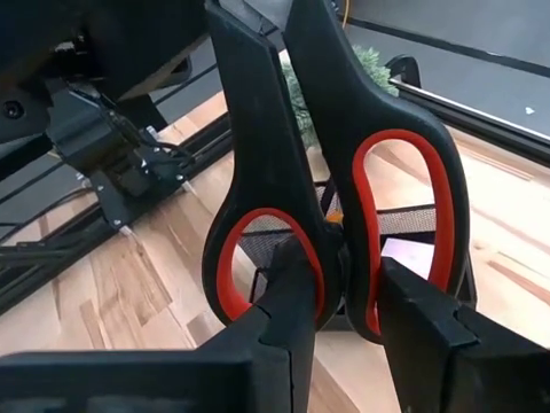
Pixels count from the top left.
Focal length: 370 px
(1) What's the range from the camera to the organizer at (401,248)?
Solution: 36.8 cm
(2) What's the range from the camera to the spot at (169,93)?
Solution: 268.6 cm
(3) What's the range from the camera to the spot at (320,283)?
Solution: 9.9 cm
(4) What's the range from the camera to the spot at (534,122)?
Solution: 149.7 cm
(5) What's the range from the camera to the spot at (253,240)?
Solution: 35.3 cm
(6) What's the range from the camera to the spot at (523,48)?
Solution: 182.0 cm
